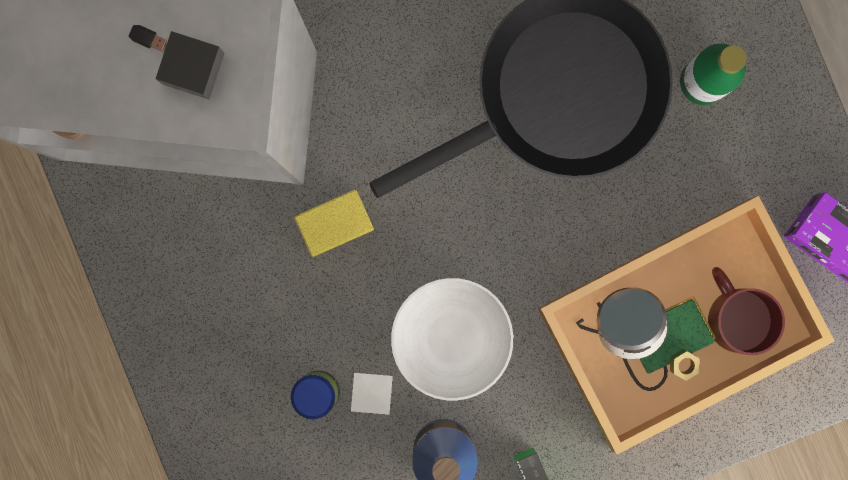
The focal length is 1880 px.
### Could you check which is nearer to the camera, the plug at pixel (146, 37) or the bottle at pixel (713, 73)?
the plug

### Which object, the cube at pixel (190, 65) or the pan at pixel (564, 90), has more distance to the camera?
the pan

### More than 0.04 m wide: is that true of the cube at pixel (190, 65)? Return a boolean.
true

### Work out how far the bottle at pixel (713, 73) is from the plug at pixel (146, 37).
0.7 m

